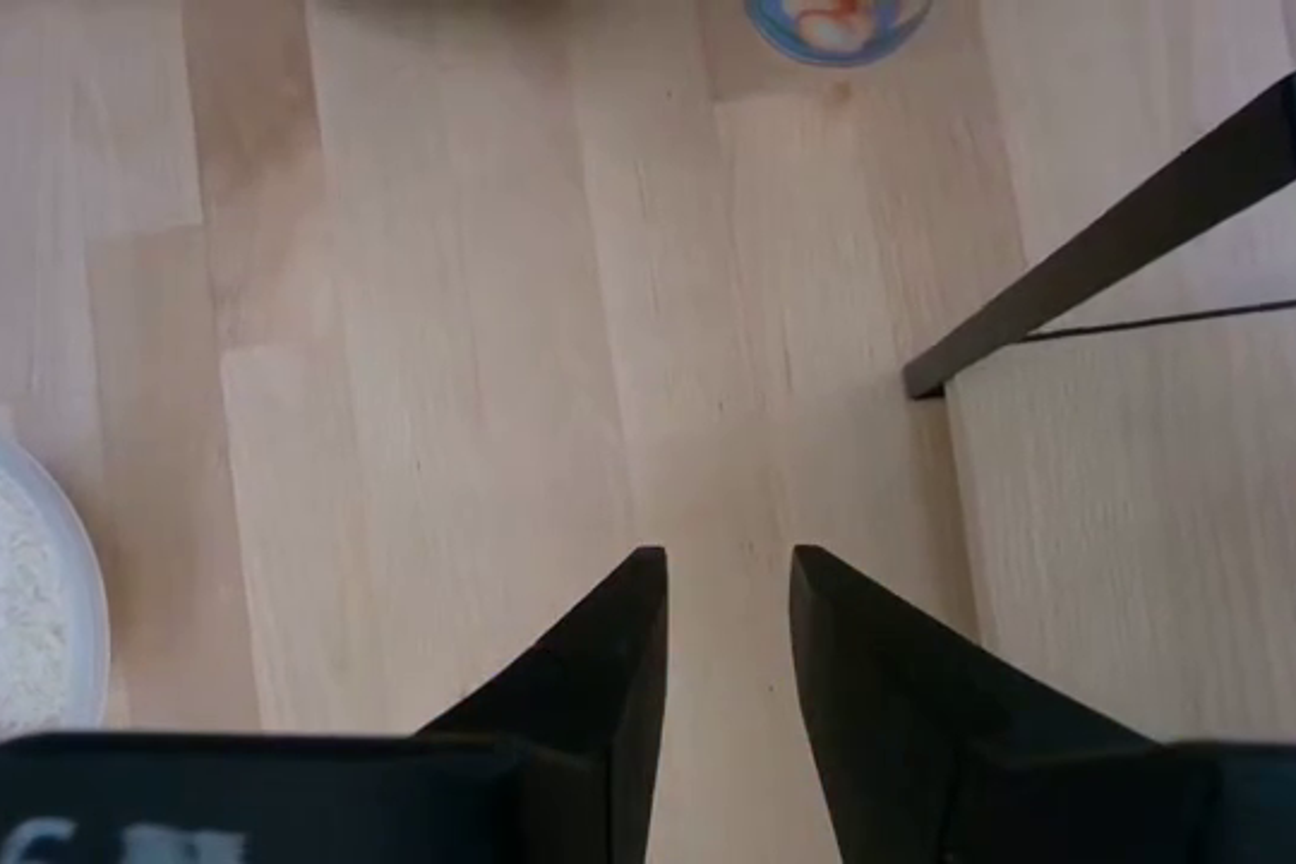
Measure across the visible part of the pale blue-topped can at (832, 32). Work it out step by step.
True size ≈ 5.0 cm
Edge pixels: (762, 32), (913, 32)
Size in the image = 913 − 762 = 151 px
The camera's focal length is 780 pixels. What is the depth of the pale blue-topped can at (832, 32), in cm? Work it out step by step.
Depth = focal length × true size ÷ size in the image = 780 × 5.0 ÷ 151 = 25.8 cm
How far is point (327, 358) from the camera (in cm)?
27.4
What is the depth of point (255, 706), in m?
0.268
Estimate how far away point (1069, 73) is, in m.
0.258
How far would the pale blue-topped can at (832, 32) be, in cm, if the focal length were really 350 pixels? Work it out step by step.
Depth = focal length × true size ÷ size in the image = 350 × 5.0 ÷ 151 = 11.6 cm
